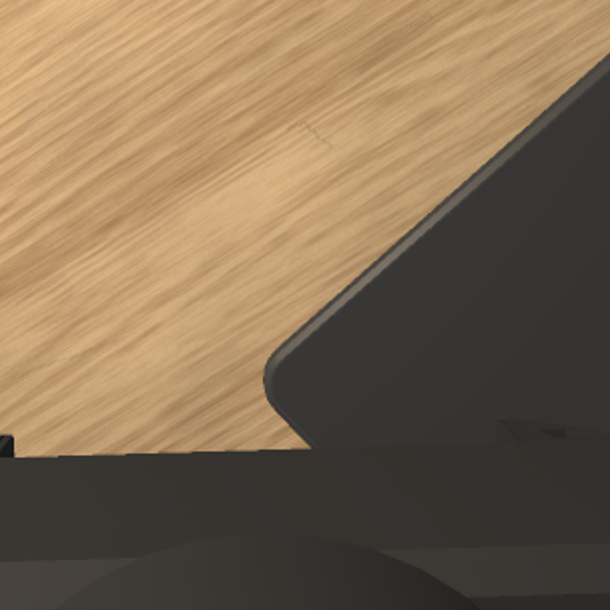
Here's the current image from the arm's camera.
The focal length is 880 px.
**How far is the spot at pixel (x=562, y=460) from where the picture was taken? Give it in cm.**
About 10 cm.

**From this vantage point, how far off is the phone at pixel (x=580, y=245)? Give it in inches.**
It's 9 in away.

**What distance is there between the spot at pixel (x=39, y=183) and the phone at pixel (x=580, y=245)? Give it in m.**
0.14 m

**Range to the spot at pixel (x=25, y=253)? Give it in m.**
Somewhere near 0.22 m.

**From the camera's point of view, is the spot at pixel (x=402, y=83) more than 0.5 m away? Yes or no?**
no

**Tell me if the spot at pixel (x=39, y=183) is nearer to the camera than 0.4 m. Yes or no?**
yes

